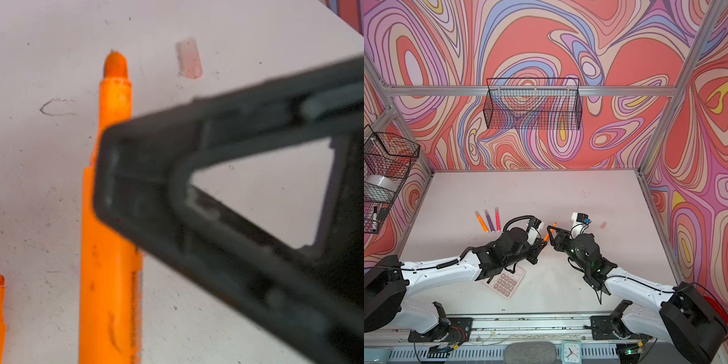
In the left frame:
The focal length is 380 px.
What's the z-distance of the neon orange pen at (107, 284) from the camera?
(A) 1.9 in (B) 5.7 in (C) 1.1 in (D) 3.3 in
D
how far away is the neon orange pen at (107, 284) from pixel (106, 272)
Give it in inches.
0.1 in
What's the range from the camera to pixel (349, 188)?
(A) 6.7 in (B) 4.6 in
B
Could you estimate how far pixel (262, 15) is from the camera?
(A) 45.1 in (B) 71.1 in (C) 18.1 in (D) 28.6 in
C
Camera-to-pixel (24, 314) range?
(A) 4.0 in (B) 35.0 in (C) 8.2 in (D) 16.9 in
C
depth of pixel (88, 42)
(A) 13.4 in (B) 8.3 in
A
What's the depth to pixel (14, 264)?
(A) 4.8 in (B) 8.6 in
B
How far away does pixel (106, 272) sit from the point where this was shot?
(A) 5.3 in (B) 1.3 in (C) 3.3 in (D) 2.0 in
C
